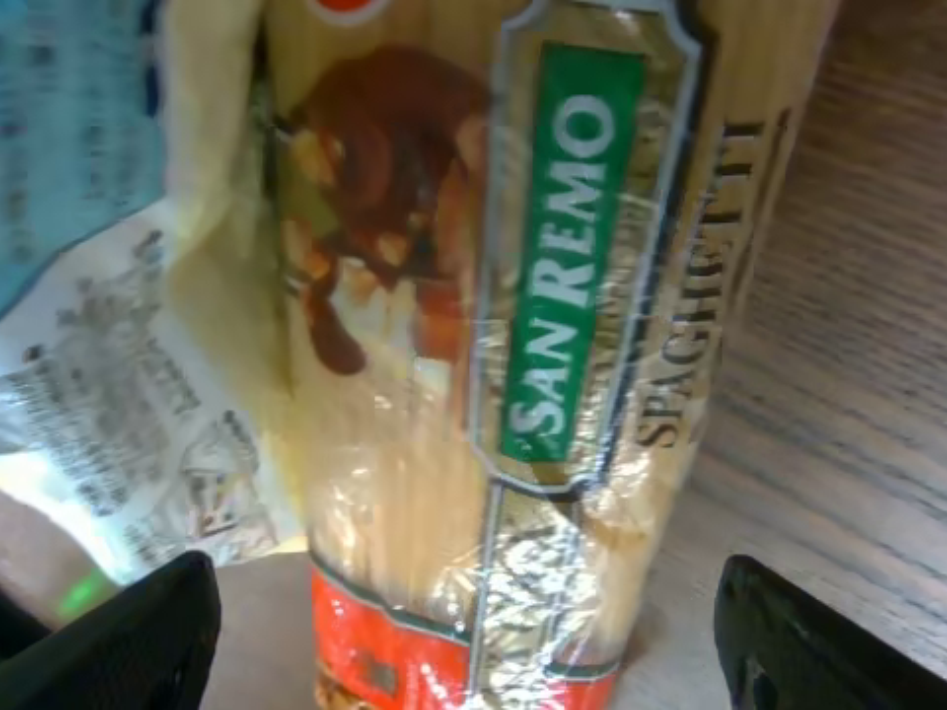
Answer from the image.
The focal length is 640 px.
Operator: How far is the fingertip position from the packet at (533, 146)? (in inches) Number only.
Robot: 2.5
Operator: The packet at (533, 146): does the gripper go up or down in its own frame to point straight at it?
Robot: up
